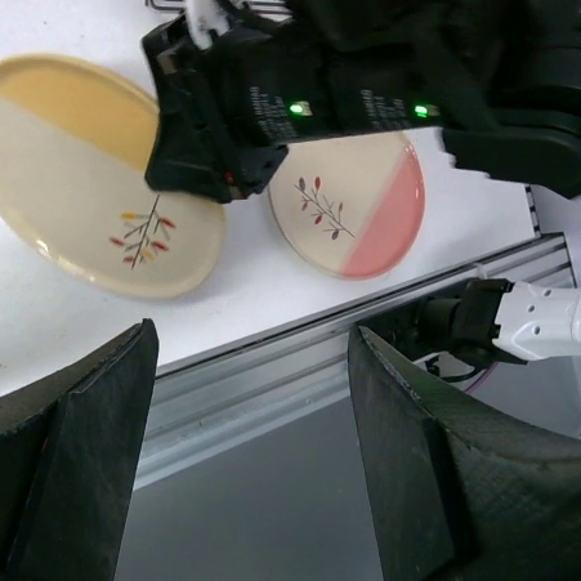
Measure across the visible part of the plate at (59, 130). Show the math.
Actual span: about 19.6 cm
Opposite edges: (13, 58), (165, 298)
Span in the image = sqrt((165 - 13)^2 + (298 - 58)^2) = 284 px
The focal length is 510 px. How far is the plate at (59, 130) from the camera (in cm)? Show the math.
Depth = focal length * actual span / span in the image = 510 * 19.6 / 284 = 35.2 cm
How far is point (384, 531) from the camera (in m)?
0.104
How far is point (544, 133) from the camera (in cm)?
18.1
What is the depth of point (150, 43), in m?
0.248
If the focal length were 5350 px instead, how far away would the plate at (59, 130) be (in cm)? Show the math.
Depth = focal length * actual span / span in the image = 5350 * 19.6 / 284 = 369.2 cm
